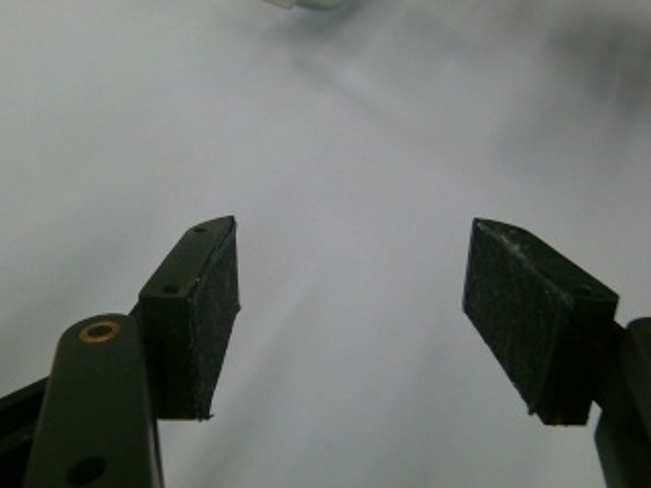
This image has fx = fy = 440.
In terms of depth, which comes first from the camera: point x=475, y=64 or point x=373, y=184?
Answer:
point x=373, y=184
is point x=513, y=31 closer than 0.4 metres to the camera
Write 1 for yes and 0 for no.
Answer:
1
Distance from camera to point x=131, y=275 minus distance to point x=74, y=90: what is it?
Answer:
-0.032 metres
